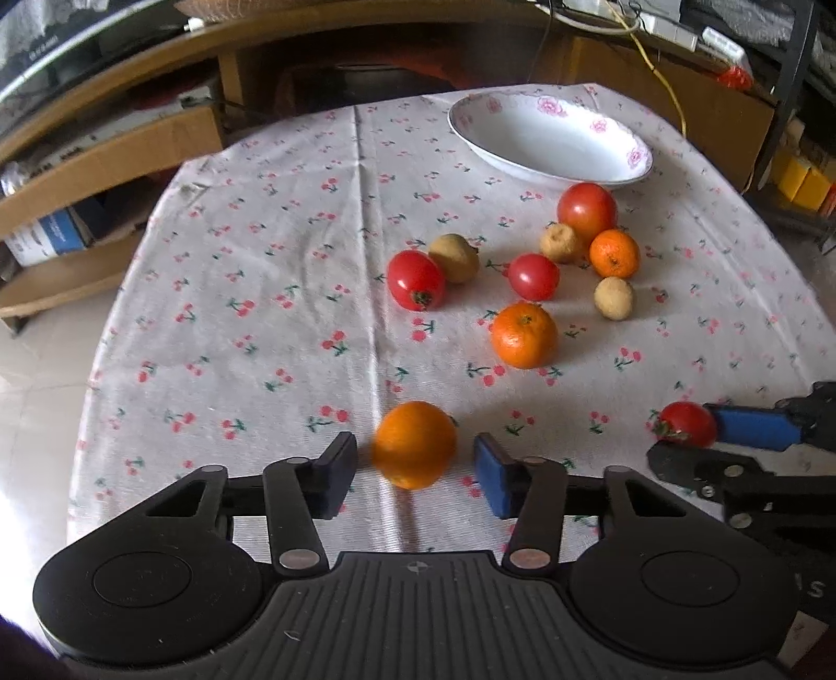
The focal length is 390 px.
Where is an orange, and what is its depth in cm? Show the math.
Location: (415, 445)
Endpoints: (384, 477), (444, 412)
Apparent span = √((444 − 384)² + (477 − 412)²) = 88 px
Physical span ≈ 3.5 cm
Distance from the camera = focal length × physical span ÷ apparent span = 390 × 3.5 ÷ 88 = 15.5 cm
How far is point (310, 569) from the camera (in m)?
0.059
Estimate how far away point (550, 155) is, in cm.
30.5
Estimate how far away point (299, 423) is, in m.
0.175
